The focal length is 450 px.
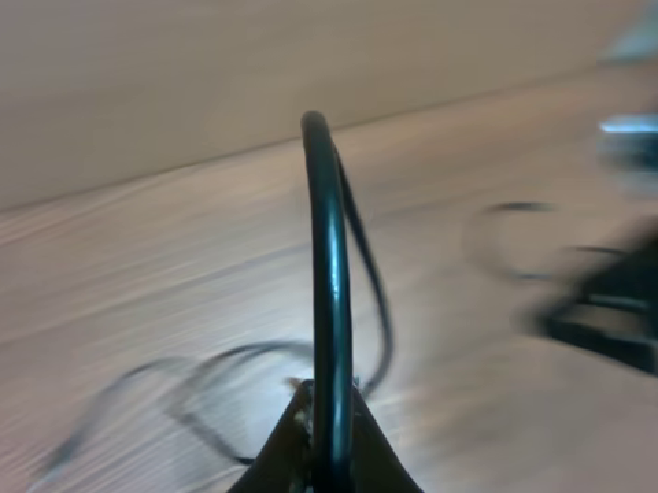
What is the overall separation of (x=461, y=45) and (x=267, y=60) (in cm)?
29.7

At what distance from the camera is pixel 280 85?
557mm

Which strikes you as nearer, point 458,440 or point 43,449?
point 43,449

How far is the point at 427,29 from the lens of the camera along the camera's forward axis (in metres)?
0.58

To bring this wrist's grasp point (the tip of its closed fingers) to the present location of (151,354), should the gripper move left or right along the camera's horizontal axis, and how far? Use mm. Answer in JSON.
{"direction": "left", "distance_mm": 194}

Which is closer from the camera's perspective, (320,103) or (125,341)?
(125,341)

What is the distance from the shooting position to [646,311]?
0.23m

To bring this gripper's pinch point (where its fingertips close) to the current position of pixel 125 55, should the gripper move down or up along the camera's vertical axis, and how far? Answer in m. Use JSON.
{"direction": "up", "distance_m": 0.223}

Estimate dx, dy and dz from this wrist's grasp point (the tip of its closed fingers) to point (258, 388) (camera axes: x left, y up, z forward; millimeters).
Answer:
(77, -121, 392)

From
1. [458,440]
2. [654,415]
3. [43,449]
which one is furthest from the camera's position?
[654,415]

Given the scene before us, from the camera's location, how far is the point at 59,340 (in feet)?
1.58

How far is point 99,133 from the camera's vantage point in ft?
1.66

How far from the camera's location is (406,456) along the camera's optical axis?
1.555ft

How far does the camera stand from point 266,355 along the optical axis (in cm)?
50.5

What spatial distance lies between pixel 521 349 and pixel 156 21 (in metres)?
0.55

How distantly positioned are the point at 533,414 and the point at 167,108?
55.6 cm

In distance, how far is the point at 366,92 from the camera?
639 mm

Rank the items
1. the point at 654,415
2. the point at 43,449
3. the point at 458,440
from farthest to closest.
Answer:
the point at 654,415 → the point at 458,440 → the point at 43,449

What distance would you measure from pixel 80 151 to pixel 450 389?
509 mm

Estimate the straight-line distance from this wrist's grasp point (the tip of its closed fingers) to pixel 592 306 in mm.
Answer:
213

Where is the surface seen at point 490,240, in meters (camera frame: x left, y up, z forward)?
(-0.227, 0.009, 0.624)

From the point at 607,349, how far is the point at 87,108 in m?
0.51

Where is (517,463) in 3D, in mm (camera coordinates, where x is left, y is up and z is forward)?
(-209, -241, 486)

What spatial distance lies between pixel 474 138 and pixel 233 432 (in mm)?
557

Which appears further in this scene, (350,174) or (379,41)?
(350,174)

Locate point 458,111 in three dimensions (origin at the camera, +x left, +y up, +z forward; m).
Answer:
(-0.216, 0.226, 0.740)

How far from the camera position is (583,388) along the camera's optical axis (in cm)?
53.8
